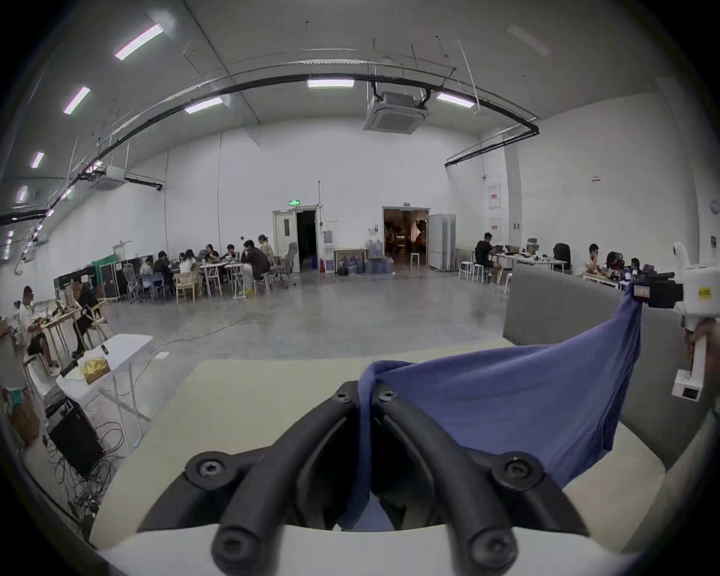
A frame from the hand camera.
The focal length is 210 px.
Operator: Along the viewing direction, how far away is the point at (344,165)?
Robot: Close to 6.08 m.
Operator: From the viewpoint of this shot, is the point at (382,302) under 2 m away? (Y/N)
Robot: N.
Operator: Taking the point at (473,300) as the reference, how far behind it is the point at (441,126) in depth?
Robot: by 2.23 m
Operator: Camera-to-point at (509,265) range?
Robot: I'd estimate 5.10 m.
